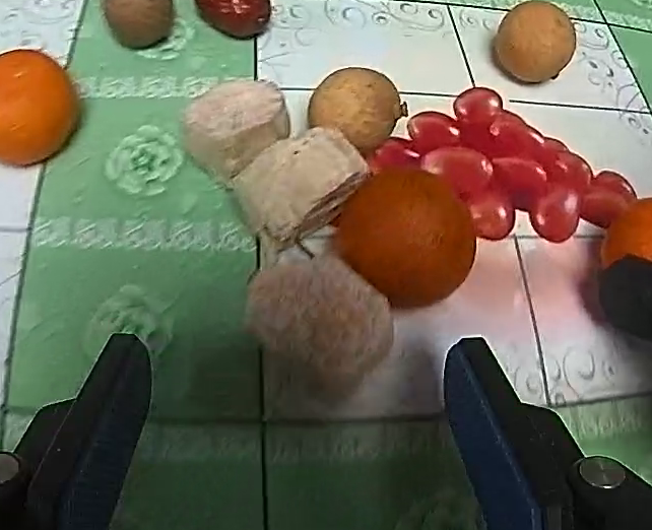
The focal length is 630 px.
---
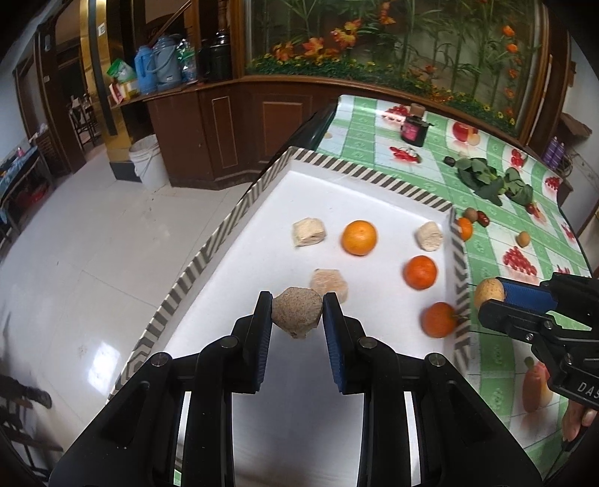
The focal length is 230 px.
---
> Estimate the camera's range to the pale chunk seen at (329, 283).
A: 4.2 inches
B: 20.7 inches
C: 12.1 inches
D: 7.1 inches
D
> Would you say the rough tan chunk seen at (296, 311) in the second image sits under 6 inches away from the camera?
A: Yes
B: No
A
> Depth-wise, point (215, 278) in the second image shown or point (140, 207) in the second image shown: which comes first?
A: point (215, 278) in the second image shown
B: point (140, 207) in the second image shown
A
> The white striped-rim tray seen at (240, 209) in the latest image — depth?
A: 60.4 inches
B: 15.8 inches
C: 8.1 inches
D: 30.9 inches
C
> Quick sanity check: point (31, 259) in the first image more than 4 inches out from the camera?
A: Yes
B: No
A
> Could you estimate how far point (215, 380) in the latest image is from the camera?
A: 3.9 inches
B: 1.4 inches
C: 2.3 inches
C
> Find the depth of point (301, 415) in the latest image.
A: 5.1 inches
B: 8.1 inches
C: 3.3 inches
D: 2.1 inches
A
